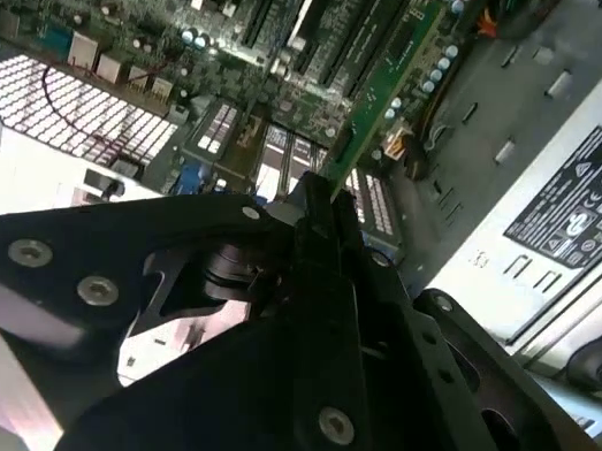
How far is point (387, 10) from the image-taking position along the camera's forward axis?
12.20 inches

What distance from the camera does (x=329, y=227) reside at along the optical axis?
127 mm

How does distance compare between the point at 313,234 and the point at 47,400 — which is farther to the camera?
the point at 313,234

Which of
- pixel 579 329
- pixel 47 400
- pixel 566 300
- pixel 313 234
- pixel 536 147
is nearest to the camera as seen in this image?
pixel 47 400

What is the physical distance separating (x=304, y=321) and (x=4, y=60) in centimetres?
29.7

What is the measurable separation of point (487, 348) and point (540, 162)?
0.134 m

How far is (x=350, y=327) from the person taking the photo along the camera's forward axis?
85 mm

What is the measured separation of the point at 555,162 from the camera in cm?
20.9

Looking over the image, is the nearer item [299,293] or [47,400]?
[47,400]

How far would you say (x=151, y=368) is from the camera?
0.533m

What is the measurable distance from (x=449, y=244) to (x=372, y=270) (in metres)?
0.140

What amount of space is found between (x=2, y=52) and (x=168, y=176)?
145mm

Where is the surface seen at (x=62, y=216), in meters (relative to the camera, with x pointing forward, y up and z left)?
(0.081, 0.002, 0.043)

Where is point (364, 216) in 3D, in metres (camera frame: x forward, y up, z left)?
(0.296, 0.006, -0.041)

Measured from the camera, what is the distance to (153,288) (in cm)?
9.3

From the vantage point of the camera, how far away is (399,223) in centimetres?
31.1

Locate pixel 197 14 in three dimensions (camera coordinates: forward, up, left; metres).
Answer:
(0.316, 0.147, 0.072)

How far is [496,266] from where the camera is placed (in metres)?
0.240

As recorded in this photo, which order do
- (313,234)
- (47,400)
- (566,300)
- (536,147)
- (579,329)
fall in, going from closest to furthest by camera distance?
1. (47,400)
2. (313,234)
3. (536,147)
4. (566,300)
5. (579,329)

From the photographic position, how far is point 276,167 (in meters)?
0.297

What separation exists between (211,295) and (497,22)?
0.256 m

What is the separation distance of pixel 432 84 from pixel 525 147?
125 millimetres

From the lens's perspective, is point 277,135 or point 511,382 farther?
point 277,135
